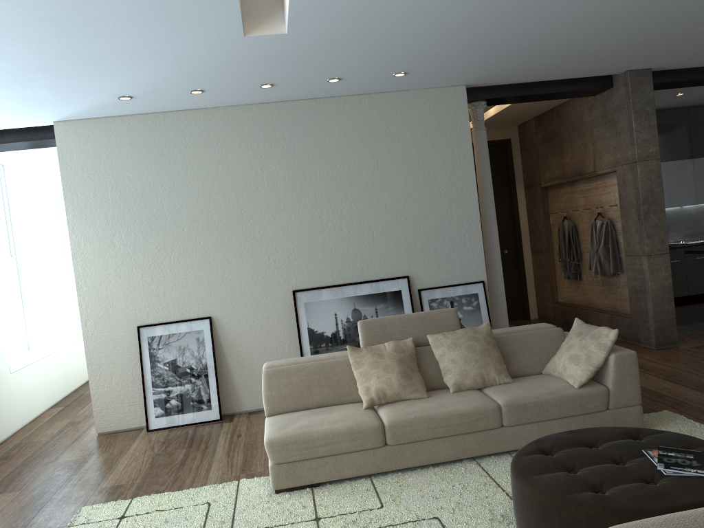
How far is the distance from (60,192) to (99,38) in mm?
6545

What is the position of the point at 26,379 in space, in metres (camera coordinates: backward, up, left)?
(-6.73, -1.28, 3.59)

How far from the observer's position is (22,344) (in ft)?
24.7

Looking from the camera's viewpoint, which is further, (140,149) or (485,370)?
(140,149)

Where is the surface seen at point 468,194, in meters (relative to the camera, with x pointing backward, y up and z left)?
(-6.25, 0.71, -1.19)

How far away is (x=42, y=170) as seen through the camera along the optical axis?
803cm

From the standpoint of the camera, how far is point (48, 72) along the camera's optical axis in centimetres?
432

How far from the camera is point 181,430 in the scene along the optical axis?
5.66 metres

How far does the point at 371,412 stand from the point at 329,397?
0.39 metres

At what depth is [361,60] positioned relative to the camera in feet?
16.2

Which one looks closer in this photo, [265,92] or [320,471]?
[320,471]

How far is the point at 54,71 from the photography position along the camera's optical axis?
14.1ft

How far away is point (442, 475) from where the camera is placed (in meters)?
3.86

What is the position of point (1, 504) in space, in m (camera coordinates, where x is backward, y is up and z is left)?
(-4.31, -1.70, 2.48)

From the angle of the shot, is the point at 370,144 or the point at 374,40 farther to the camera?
the point at 370,144

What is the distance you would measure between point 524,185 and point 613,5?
5136 millimetres

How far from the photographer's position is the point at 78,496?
4.30m

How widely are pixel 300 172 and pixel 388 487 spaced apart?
3292 millimetres

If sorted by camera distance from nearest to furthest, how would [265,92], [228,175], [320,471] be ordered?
[320,471], [265,92], [228,175]

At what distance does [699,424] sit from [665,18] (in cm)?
308

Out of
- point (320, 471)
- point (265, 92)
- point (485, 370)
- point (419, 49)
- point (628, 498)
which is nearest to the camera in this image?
point (628, 498)

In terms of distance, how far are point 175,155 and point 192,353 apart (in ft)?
6.27

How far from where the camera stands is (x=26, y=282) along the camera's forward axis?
25.2 ft
